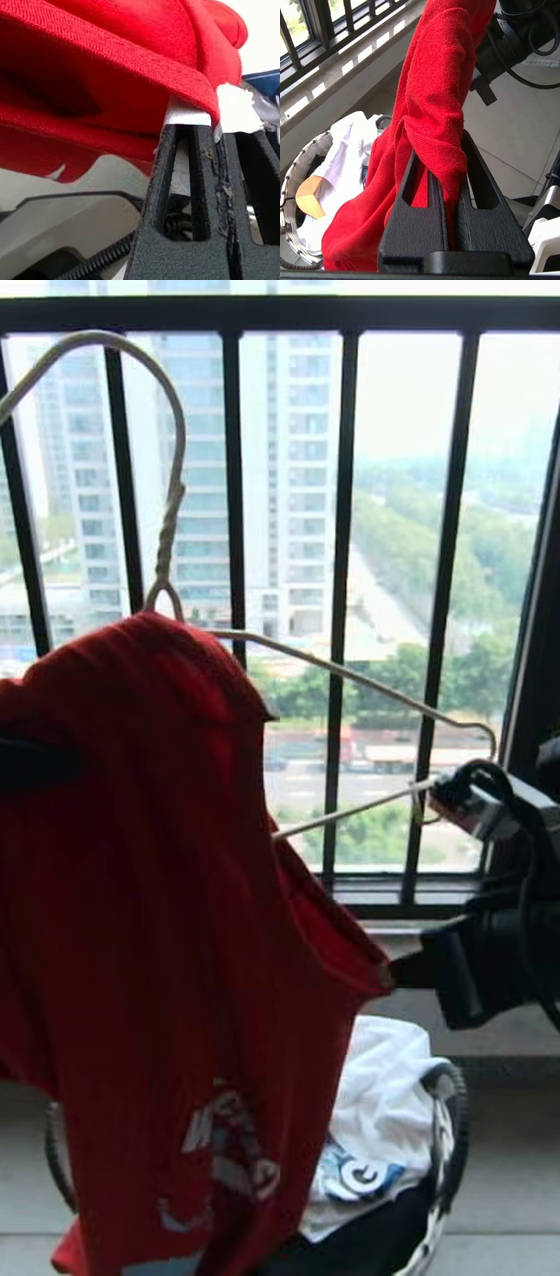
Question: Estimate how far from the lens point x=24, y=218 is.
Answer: About 65.1 cm

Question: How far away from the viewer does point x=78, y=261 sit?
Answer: About 60.0 cm

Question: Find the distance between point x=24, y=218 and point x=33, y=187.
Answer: About 29.0 cm

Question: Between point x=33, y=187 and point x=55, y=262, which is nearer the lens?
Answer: Point x=55, y=262

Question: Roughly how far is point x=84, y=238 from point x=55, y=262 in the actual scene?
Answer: About 5.0 cm

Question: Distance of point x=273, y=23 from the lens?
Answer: About 48.4 cm

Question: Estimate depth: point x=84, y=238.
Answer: About 60.1 cm

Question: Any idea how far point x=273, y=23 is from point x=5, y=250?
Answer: About 44.4 cm

